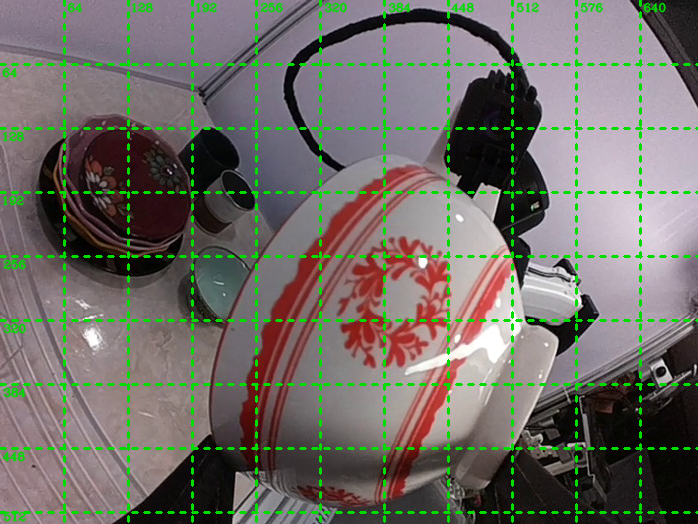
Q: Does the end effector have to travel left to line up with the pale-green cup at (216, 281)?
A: yes
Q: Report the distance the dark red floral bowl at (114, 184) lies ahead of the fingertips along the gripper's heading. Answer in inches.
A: about 13.0 inches
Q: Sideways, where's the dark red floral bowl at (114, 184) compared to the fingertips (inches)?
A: left: 10.9 inches
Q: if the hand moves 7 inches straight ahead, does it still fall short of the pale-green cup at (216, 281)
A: yes
